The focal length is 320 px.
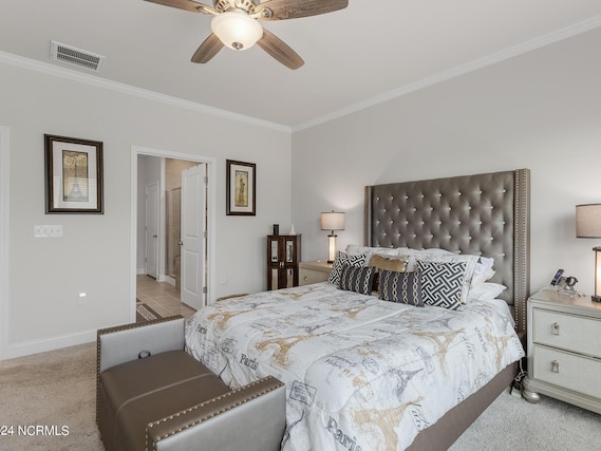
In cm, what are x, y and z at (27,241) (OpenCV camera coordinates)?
(-260, 15, 322)

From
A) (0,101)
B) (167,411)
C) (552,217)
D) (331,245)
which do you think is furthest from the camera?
(331,245)

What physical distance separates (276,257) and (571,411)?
3.46 m

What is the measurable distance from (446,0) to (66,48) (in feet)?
10.2

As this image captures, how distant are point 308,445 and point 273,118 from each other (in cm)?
425

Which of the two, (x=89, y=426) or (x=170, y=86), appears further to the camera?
(x=170, y=86)

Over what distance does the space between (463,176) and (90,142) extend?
378 centimetres

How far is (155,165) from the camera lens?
7289 mm

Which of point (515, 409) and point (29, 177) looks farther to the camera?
point (29, 177)

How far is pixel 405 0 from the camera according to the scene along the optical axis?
2194 mm

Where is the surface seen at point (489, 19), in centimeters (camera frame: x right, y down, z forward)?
(141, -154, 237)

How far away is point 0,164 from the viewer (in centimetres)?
310

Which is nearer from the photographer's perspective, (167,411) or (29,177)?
(167,411)

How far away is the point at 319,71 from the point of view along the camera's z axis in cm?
322

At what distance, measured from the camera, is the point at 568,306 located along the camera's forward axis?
6.75 ft

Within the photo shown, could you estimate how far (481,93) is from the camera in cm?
296

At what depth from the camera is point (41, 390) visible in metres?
2.55

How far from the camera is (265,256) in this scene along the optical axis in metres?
4.98

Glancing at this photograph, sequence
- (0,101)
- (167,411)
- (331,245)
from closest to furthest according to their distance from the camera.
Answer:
1. (167,411)
2. (0,101)
3. (331,245)

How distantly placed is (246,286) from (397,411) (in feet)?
11.7

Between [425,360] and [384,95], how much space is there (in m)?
3.07

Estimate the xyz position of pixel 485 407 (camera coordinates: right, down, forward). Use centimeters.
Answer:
(121, 119, 208)

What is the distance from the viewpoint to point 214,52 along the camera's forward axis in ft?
7.54
